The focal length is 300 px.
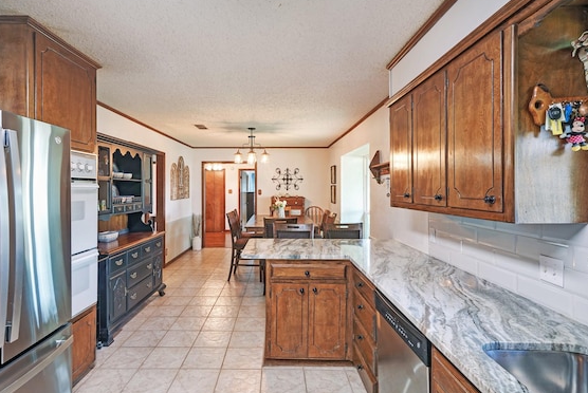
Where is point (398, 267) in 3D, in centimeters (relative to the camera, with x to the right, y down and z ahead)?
(69, 48, 205)

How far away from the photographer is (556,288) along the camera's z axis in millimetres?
1295

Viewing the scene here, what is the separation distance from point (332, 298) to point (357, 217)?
11.0 feet

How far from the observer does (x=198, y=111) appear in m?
3.73

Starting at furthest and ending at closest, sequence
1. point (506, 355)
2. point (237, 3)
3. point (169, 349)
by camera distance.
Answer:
point (169, 349), point (237, 3), point (506, 355)

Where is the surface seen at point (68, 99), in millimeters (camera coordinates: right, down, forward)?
(-1598, -685, 2049)

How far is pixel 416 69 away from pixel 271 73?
45.4 inches

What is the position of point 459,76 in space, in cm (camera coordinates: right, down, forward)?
(78, -57, 144)

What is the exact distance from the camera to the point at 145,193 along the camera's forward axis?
12.8 feet

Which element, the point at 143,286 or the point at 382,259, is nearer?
the point at 382,259

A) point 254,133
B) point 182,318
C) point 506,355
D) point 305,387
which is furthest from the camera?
point 254,133

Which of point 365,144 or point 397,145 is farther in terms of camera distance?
point 365,144

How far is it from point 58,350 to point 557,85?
2590 mm

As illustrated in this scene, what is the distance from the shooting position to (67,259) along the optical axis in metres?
1.68

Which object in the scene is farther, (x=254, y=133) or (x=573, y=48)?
(x=254, y=133)

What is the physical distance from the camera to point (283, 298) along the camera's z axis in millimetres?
2371

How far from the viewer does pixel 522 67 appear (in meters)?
1.14

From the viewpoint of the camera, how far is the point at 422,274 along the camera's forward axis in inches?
74.6

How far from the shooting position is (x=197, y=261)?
227 inches

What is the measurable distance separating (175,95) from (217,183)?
22.0 ft

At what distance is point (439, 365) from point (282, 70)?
2.24 metres

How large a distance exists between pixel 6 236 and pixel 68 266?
0.50 m

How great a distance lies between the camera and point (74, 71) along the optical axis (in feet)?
6.91
